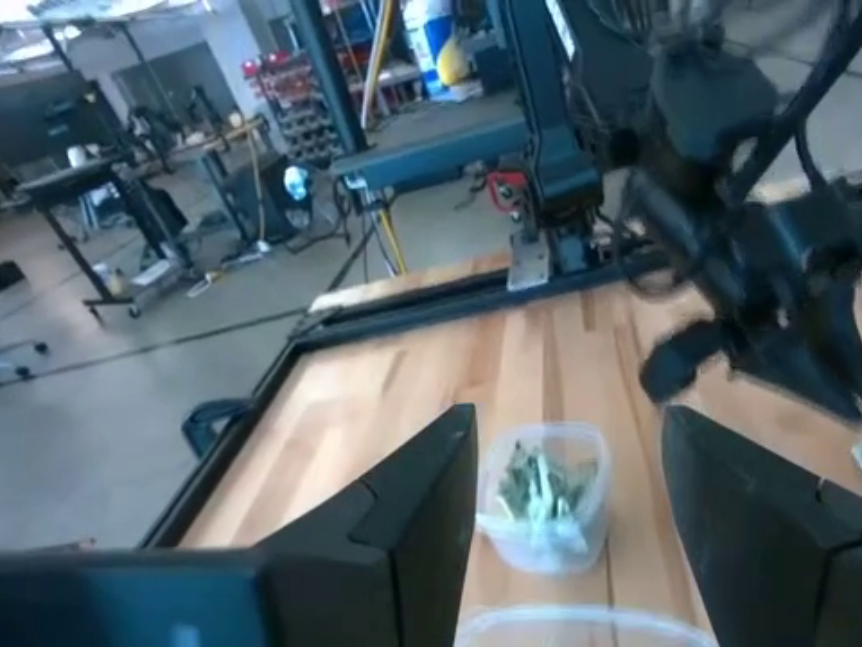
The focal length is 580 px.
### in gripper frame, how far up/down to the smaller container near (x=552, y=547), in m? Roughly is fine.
0.18m down

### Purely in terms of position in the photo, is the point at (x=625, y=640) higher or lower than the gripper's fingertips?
lower

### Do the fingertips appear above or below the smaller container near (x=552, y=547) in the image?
above

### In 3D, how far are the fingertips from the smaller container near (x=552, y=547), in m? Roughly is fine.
0.26m

